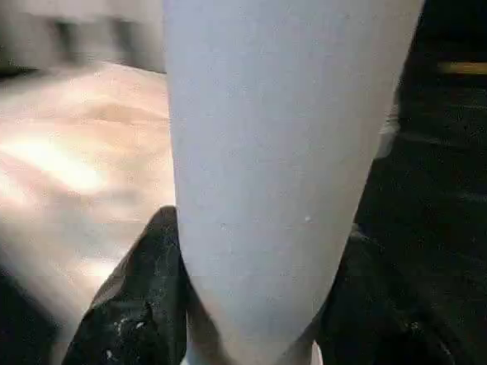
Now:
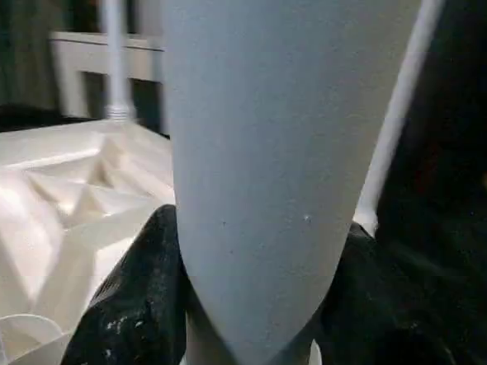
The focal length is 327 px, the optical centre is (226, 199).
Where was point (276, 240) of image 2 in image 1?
moved
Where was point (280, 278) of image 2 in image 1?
moved
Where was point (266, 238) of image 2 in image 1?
moved
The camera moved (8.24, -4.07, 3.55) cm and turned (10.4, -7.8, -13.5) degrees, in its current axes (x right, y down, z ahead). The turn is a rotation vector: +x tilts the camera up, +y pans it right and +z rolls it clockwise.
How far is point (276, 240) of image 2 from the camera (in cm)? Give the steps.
In image 1: it moved, so can't triangulate
Estimated depth ≈ 5.7 cm
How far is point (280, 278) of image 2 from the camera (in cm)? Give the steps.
In image 1: it moved, so can't triangulate
Estimated depth ≈ 6.2 cm
